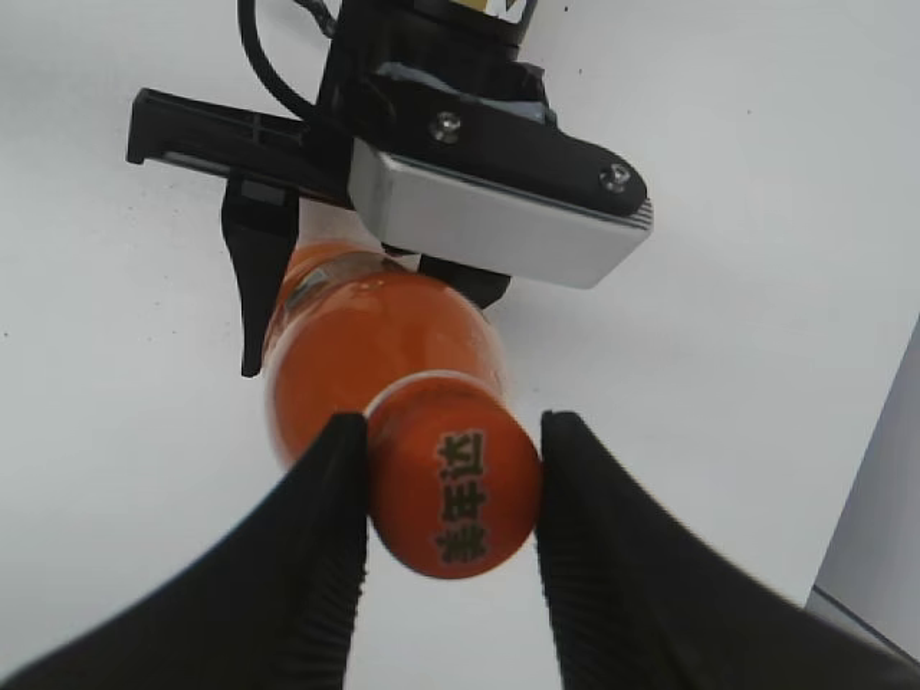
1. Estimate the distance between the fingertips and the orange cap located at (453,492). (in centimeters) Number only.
1.3
